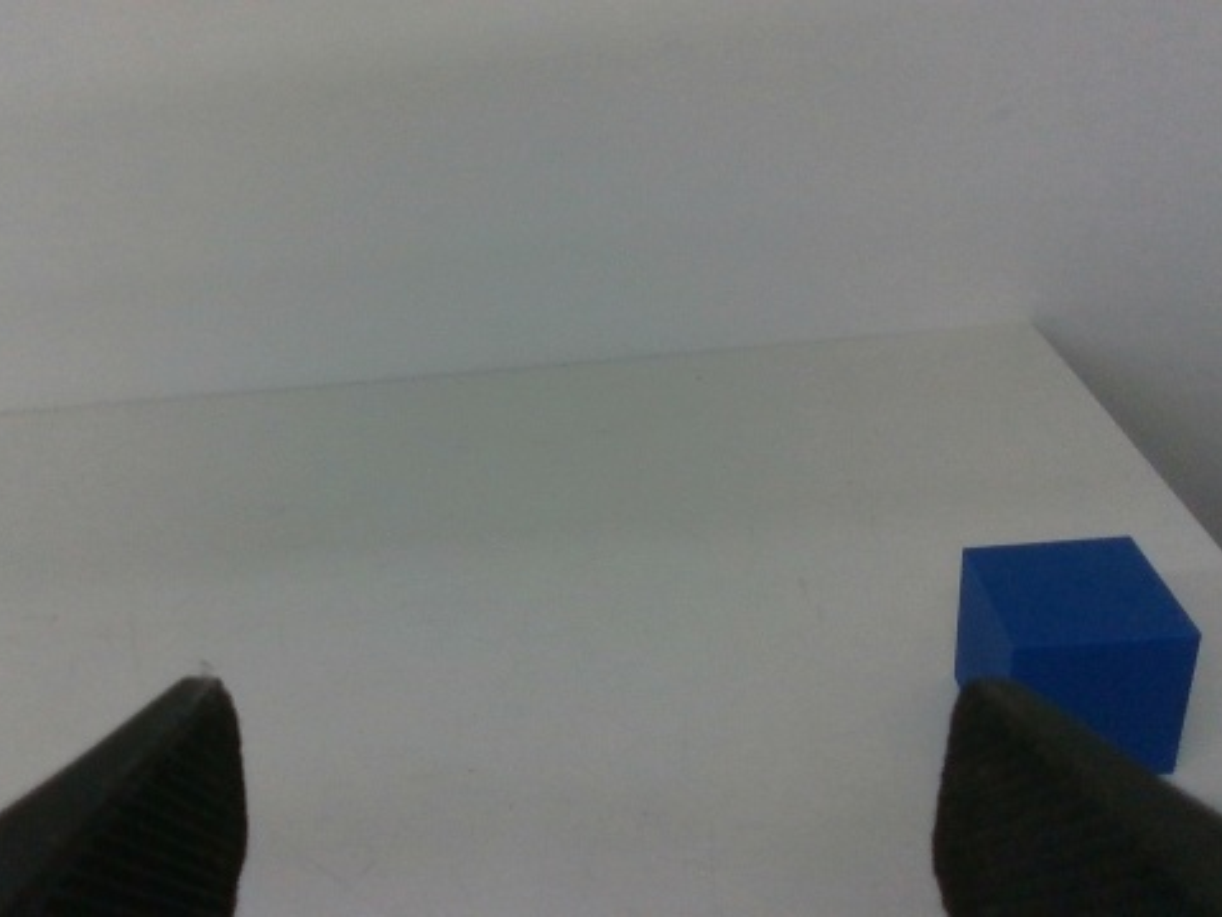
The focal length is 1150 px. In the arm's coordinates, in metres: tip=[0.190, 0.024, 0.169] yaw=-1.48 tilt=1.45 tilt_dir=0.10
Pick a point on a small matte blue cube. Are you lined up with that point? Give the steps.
Small matte blue cube: pixel (1075, 625)
Where the gripper would land if lowered vertically: below the picture
Error right in the picture ≈ 0.132 m
Error up in the picture ≈ 0.168 m
Picture right, in the arm's axes = (cos(yaw), sin(yaw)) = (cos(-1.48), sin(-1.48)) = (0.091, -0.996)
Picture up, in the arm's axes = (-sin(yaw), cos(yaw)) = (0.996, 0.091)
Move = error right * picture right + error up * picture up = 0.132 * (0.091, -0.996) + 0.168 * (0.996, 0.091) = (0.179, -0.116) m
New position = tip + move = (0.190, 0.024) + (0.179, -0.116) = (0.369, -0.092) m
Length of the move = sqrt(0.179^2 + (-0.116)^2) = 0.213 m
Lined up (within 0.02 m)? 0.213 >= 0.02, so no
